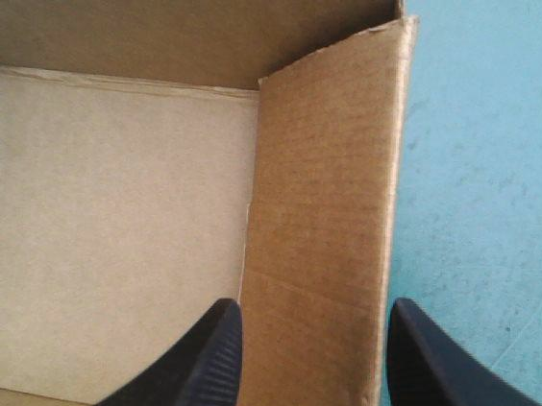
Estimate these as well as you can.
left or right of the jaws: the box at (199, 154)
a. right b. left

b.

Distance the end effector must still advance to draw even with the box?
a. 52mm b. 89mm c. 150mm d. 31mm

c.

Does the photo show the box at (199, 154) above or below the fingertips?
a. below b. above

b.

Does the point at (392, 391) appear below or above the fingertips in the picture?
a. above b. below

b.

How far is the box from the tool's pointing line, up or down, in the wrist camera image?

9mm up

